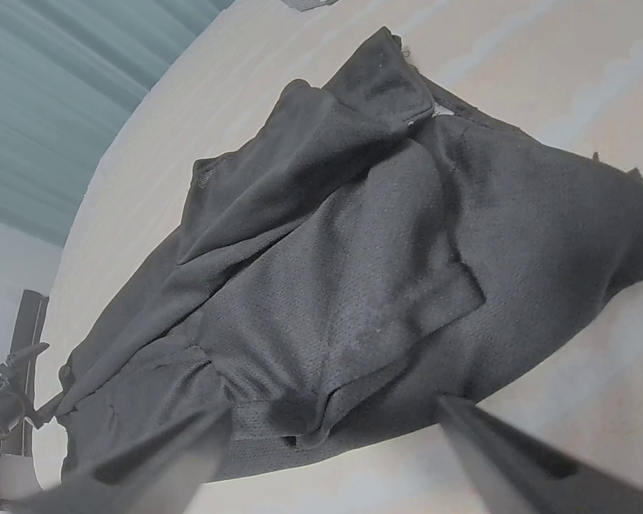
what is distance of the spot at (x=423, y=51) to the camera
Tell me briefly.
Close to 16.1 centimetres.
How far is the spot at (x=242, y=363) from me, looking through this camera? Tell me briefly.
About 12.9 centimetres from the camera.
For this image, is the spot at (x=559, y=176) less than 16 centimetres away from the camera? Return a boolean.
true
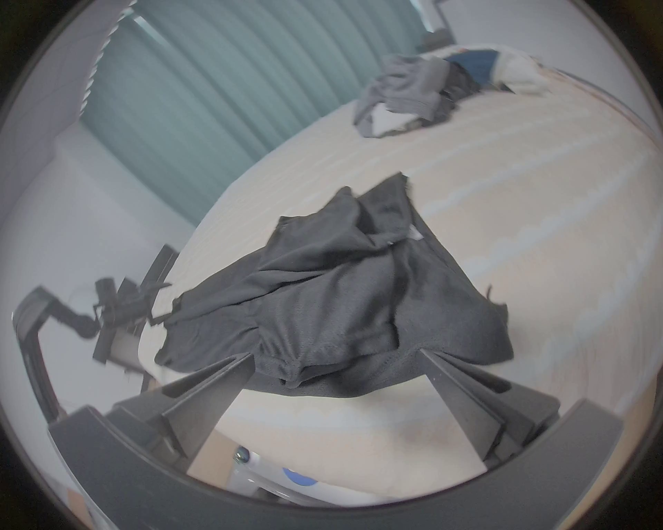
what is distance of the spot at (x=296, y=194) to the camera
Tell me briefly.
Close to 35.1 centimetres.
How far is the spot at (x=253, y=254) from me, looking through this camera? Tell me briefly.
About 28.6 centimetres from the camera.
For this image, is the spot at (x=236, y=178) less than 210 centimetres away from the camera? Return a boolean.
true
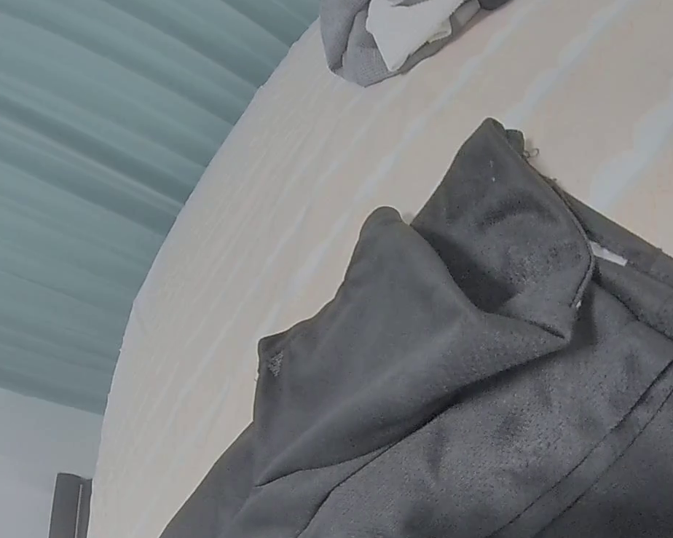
what is distance of the spot at (x=96, y=408) to the camera
Tell me briefly.
Close to 224.2 centimetres.
How far is the spot at (x=561, y=282) from me, looking through this camera? Tell me briefly.
About 11.1 centimetres from the camera.
For this image, is the spot at (x=603, y=52) less than 30 centimetres away from the camera? Return a boolean.
true
